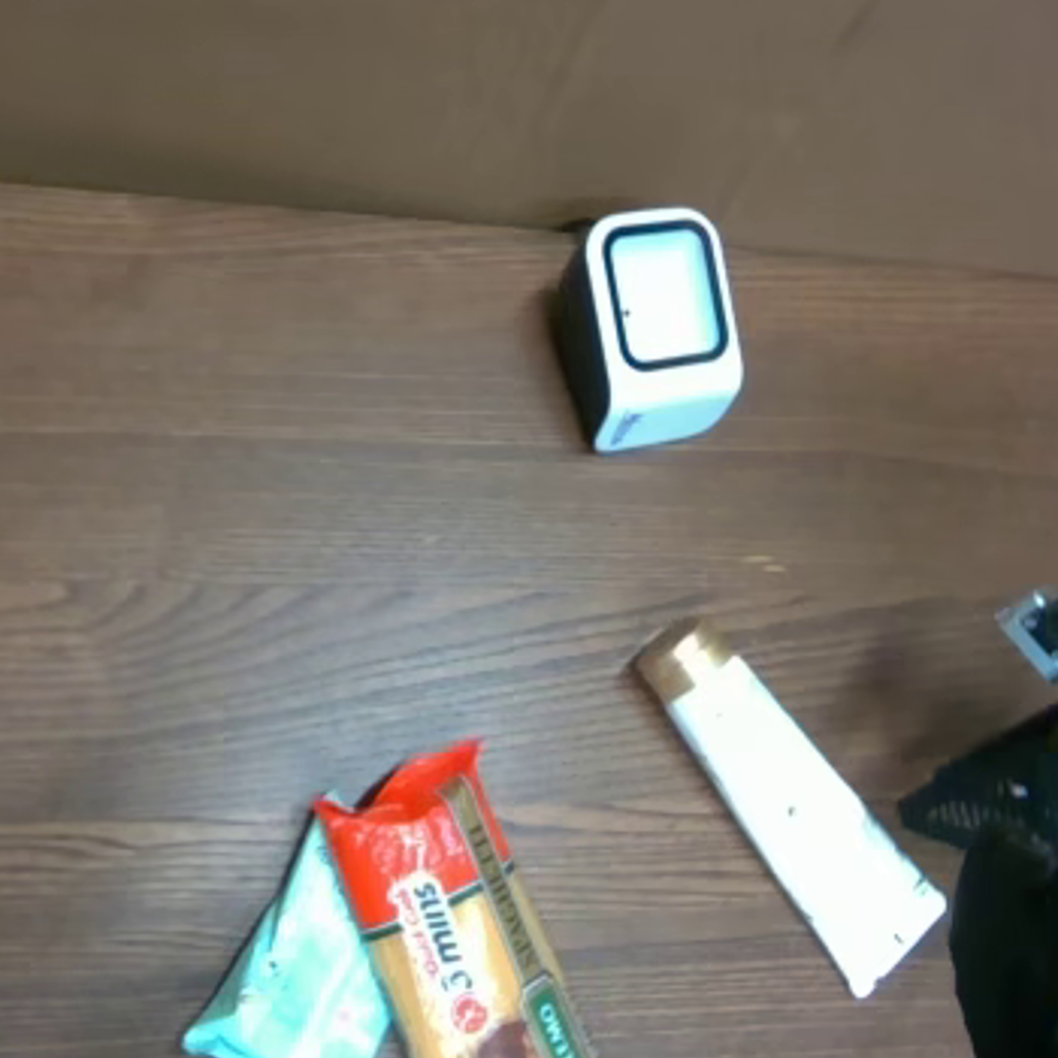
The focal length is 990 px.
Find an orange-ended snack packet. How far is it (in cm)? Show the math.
Location: (448, 917)
Opposite edges: (372, 961), (527, 902)
Size in the image = sqrt((527 - 372)^2 + (961 - 902)^2) = 166 px
Real size ≈ 8.0 cm
Depth = focal length * real size / size in the image = 990 * 8.0 / 166 = 47.7 cm
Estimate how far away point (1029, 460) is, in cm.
68.7
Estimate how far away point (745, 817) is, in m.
0.546
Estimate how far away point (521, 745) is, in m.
0.543
